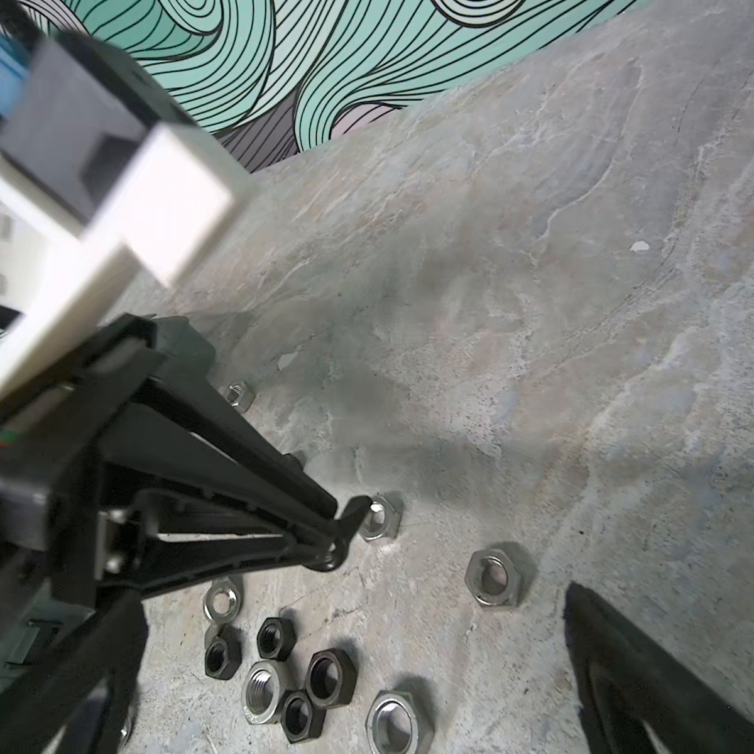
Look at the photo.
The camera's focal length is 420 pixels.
Given the wrist camera frame, should the end effector be moved up or down to point directly at the wider black nut near <222, 653>?
=> down
Given the wrist camera frame, should the end effector be moved up or down to point directly at the silver nut near <398, 721>?
=> down
Given the wrist camera frame, should the end effector be moved up or down to point directly at the small black nut near <330, 677>?
=> down
how far do the fingers have to go forward to get to the wider black nut near <222, 653>
=> 0.084 metres
Relative to my gripper, is the silver nut near <398, 721> on the left or the right?
=> right
With 0.09 metres more along my pointing direction, would I still be short of the small black nut near <330, 677>? Write 1 for yes and 0 for no.
=> 0
What forward distance along the gripper's pointing direction separates the fingertips from the silver nut near <398, 721>?
=> 0.033 metres
